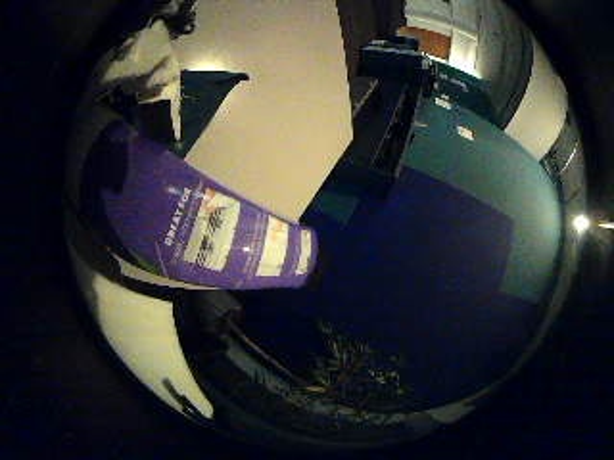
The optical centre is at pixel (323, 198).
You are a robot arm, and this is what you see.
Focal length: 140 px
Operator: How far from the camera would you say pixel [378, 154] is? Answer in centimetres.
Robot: Depth: 124.4 cm.
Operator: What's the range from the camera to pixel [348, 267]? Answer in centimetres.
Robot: Close to 132.0 cm.
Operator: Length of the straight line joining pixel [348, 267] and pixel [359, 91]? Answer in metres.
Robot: Straight line: 2.136 m.
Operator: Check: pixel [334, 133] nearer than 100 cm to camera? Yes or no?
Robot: yes
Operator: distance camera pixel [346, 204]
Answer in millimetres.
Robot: That's 1612 mm.
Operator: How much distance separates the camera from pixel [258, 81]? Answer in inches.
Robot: That's 8.6 in.
